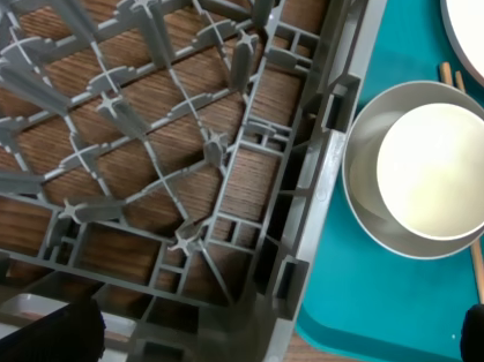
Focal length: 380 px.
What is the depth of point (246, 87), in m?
0.249
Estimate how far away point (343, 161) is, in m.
0.235
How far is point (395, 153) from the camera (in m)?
0.204
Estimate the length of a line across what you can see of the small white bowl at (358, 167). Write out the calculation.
True size ≈ 11.7 cm
Opposite edges: (424, 81), (424, 258)
Apparent size = 258 - 81 = 177 px
